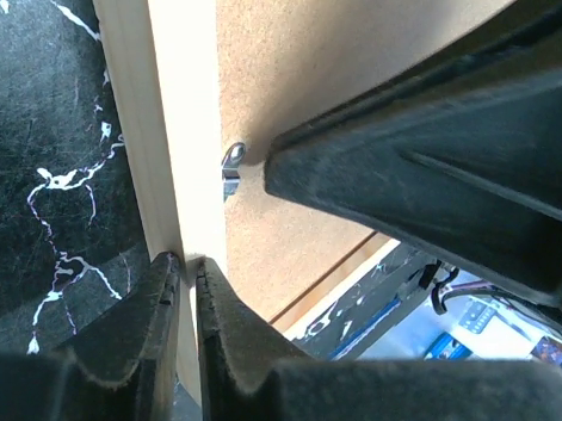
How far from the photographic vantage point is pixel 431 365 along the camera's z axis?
0.036 metres

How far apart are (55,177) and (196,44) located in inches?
1.77

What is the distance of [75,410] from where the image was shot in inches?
1.47

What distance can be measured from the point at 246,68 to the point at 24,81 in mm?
55

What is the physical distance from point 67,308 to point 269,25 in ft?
0.315

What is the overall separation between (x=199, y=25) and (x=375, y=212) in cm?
7.1

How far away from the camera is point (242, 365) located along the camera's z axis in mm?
73

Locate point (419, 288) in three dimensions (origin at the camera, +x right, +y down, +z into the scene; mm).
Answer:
(133, 76, 537)

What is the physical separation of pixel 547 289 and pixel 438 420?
12.2cm

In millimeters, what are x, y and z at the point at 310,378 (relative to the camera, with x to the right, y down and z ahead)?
(2, 11, 34)

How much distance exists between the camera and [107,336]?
8.1cm

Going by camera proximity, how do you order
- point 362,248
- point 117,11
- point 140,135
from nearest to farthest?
point 117,11
point 140,135
point 362,248

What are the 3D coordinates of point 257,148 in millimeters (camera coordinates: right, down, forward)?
(-7, -18, 154)

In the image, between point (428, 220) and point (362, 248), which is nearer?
point (428, 220)

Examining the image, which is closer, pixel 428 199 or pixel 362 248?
pixel 428 199

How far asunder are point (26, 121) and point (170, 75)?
31 millimetres

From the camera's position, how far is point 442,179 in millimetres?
138

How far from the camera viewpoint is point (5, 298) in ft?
0.401

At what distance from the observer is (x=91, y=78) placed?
0.106 m

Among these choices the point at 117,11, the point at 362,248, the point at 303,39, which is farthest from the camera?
the point at 362,248

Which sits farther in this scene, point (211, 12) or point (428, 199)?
point (428, 199)

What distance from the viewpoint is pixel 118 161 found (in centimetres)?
12.6

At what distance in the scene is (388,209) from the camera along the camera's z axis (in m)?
0.145
